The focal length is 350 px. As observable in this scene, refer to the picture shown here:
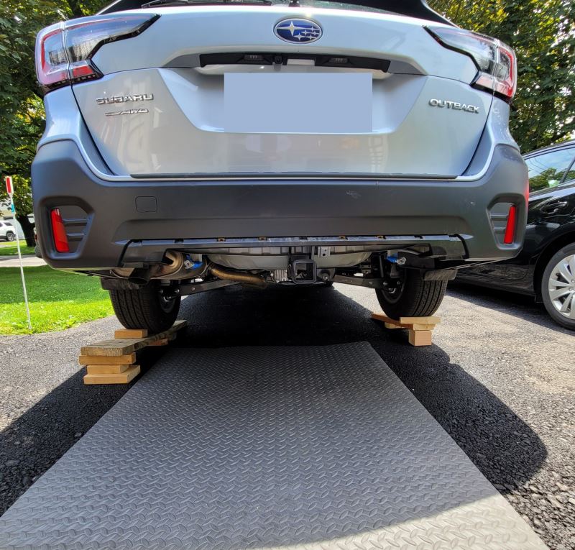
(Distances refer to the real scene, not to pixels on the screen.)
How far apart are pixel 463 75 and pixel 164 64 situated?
108 centimetres

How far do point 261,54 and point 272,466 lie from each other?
1.43 metres

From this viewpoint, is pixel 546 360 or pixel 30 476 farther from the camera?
pixel 546 360

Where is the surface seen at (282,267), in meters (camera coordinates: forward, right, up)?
(1.50, -0.02, 0.03)

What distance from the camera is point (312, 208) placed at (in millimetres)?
1208

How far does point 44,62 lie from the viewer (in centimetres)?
124

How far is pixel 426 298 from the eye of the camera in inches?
87.4

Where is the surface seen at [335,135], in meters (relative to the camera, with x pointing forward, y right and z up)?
(1.24, 0.17, 0.50)

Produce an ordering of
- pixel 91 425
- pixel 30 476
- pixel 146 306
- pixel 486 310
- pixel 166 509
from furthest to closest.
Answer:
pixel 486 310, pixel 146 306, pixel 91 425, pixel 30 476, pixel 166 509

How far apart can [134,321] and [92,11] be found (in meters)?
11.5

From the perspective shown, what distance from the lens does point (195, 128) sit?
3.91ft

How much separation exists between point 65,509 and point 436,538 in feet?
3.47

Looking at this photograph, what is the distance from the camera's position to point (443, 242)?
128 centimetres

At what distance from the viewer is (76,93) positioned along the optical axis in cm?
120

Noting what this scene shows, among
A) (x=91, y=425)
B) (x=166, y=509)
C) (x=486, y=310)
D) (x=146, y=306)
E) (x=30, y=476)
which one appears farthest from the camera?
(x=486, y=310)

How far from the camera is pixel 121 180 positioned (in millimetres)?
1151

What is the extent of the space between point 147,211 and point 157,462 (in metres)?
0.88

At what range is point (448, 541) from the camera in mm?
916

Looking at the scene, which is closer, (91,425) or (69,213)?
(69,213)

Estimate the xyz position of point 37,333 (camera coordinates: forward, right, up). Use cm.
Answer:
(299, -214, -51)

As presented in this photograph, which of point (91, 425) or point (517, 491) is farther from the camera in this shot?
point (91, 425)

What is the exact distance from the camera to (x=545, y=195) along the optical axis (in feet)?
9.91

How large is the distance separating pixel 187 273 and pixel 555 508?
1533 mm
